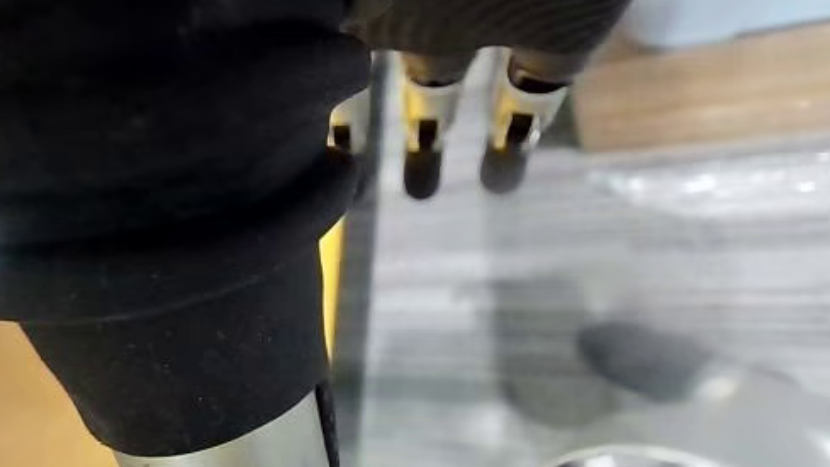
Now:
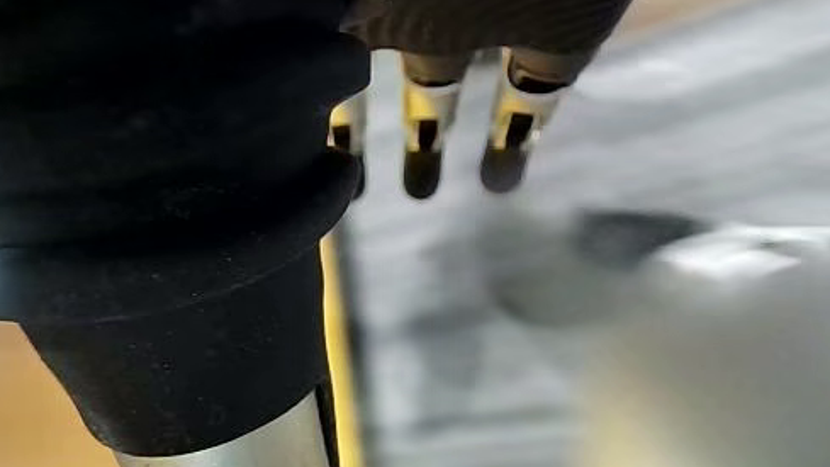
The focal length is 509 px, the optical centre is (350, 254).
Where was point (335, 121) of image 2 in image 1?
on the gripper
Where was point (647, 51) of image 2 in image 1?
[729, 178]
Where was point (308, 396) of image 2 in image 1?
on the gripper
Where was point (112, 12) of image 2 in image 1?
on the gripper
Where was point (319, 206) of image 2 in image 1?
on the gripper
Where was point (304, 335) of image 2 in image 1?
on the gripper
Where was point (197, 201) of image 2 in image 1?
on the gripper
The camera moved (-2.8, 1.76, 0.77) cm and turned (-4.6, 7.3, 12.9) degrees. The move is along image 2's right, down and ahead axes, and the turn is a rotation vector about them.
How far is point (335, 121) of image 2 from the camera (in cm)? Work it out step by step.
Same point in image 1: it moves with the camera, so can't triangulate
Estimated depth: about 15.4 cm
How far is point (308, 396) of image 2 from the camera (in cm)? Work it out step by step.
Same point in image 1: it moves with the camera, so can't triangulate
Estimated depth: about 8.3 cm
